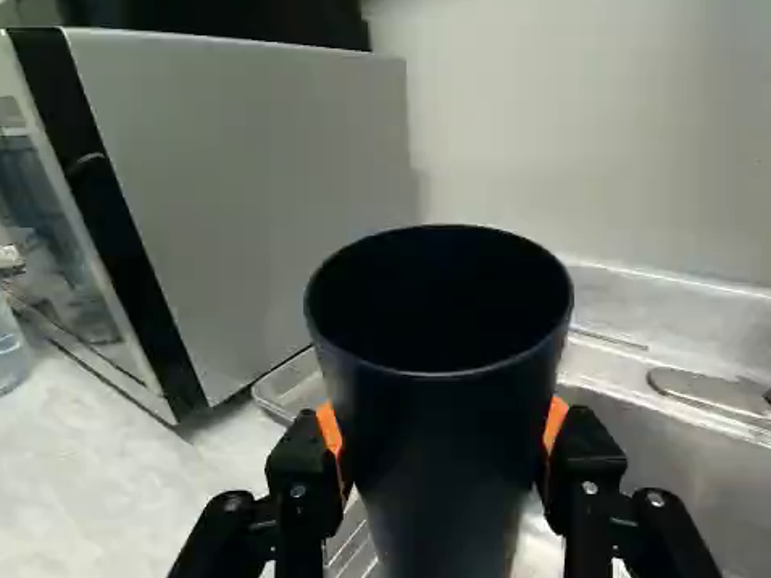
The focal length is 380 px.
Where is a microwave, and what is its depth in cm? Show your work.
Pixel: (155, 184)
Edge pixels: (155, 413), (168, 34)
Size in the image = √((168 - 155)² + (413 - 34)²) = 379 px
Real size ≈ 29.6 cm
Depth = focal length × real size / size in the image = 380 × 29.6 / 379 = 29.7 cm
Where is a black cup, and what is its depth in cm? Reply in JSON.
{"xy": [437, 323], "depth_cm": 14.8}
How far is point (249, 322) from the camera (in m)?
0.368
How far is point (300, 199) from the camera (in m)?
0.381
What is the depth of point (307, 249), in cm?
40.5
